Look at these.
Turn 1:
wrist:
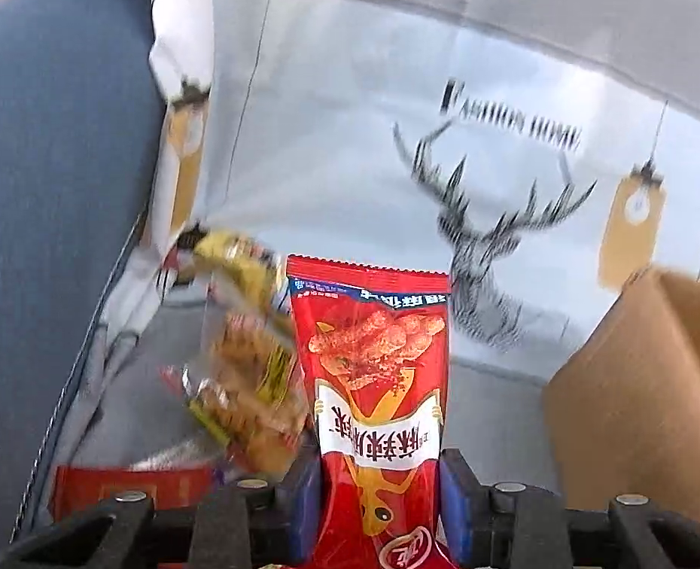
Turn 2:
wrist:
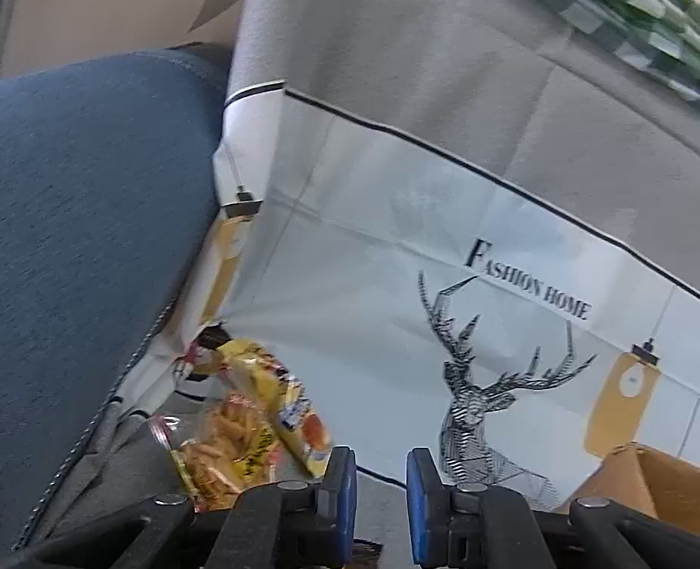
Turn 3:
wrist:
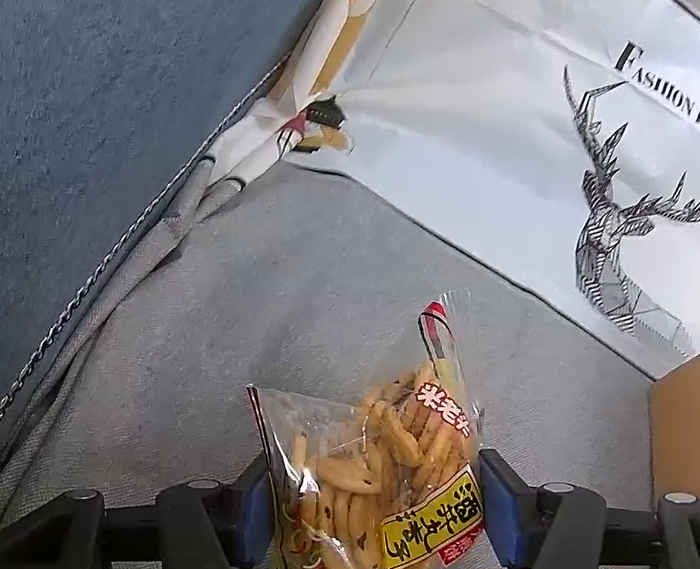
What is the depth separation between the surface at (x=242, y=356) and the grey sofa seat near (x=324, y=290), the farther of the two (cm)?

3.9

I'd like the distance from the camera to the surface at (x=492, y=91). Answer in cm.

39.0

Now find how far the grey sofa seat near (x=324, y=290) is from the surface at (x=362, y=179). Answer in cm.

9.7

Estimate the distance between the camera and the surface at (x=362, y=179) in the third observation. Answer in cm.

34.2

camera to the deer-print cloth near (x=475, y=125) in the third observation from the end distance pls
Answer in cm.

46.0

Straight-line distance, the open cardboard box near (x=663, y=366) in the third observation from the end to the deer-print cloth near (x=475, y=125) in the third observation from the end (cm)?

27.3

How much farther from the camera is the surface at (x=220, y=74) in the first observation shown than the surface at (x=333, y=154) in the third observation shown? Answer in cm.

8.5

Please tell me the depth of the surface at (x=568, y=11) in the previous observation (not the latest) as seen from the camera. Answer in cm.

43.3

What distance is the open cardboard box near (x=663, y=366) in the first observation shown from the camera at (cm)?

26.3

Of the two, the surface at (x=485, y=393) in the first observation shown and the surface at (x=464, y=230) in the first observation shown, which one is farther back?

surface at (x=464, y=230) in the first observation shown

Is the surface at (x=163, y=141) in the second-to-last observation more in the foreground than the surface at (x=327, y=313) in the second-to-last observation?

Yep

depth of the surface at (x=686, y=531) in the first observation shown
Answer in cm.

7.2

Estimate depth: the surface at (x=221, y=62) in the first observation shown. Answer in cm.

43.0

